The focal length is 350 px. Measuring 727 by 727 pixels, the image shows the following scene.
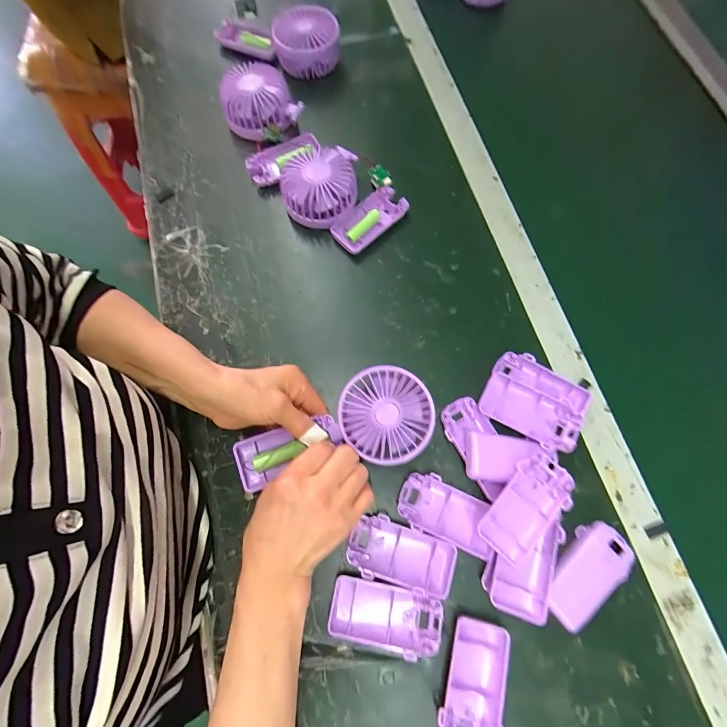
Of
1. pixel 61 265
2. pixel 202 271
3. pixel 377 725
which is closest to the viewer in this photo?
pixel 377 725

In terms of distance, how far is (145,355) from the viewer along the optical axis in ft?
1.007

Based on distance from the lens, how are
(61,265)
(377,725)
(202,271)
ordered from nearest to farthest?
(377,725) < (61,265) < (202,271)

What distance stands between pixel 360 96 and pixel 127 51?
35.7 centimetres

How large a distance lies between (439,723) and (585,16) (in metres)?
1.107

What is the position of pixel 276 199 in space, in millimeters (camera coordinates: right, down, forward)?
(-111, -208, 440)

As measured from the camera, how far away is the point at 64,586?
180mm

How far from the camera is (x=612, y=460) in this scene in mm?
349

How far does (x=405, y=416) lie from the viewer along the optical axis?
314mm

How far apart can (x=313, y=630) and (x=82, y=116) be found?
4.188 ft

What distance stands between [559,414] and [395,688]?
0.285 metres

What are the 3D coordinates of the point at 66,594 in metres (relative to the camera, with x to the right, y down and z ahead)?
(-0.155, 0.120, 0.180)

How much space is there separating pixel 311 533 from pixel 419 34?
0.666 metres

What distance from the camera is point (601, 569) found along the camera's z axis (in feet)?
1.009

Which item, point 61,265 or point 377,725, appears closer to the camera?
point 377,725

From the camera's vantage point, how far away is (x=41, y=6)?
0.741m

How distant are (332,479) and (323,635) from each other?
6.02 inches

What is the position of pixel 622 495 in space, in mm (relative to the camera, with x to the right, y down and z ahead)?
(254, 130, 338)

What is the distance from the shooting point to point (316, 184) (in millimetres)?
389

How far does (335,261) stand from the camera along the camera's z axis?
1.331 feet

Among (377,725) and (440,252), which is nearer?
(377,725)

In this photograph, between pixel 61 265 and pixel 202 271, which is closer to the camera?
pixel 61 265

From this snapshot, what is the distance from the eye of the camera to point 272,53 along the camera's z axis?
488 millimetres
